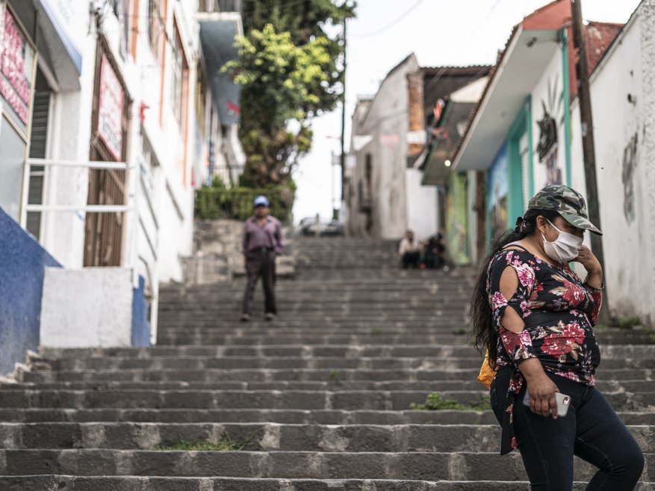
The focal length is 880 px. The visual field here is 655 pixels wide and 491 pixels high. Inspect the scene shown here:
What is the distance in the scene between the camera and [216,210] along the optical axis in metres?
22.0

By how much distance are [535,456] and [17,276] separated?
5724 millimetres

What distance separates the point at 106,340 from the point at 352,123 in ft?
112

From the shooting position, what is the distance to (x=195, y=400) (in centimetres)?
683

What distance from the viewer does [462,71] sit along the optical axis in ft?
91.0

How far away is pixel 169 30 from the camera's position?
58.9ft

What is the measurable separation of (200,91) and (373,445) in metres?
19.4

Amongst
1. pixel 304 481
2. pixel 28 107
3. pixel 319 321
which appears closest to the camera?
pixel 304 481

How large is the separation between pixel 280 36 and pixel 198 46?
3552 mm

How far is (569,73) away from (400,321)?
435 cm

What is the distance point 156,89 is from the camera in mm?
16273

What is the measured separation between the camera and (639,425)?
557cm

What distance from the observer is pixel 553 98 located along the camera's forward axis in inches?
532

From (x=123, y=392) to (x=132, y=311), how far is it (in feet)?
7.29

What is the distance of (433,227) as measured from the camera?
2642cm

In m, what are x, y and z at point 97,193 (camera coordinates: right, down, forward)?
(-3.05, -0.69, 11.78)

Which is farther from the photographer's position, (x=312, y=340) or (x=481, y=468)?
(x=312, y=340)

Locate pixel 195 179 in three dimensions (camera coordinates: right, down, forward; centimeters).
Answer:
(-341, -172, 2298)

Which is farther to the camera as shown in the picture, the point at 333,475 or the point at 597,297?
the point at 333,475

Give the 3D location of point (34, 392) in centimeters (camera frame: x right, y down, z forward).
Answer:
(-225, 112, 681)

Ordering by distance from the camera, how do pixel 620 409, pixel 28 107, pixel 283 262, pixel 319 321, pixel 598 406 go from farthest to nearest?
pixel 283 262
pixel 319 321
pixel 28 107
pixel 620 409
pixel 598 406

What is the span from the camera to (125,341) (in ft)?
29.3

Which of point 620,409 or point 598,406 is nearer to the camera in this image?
point 598,406
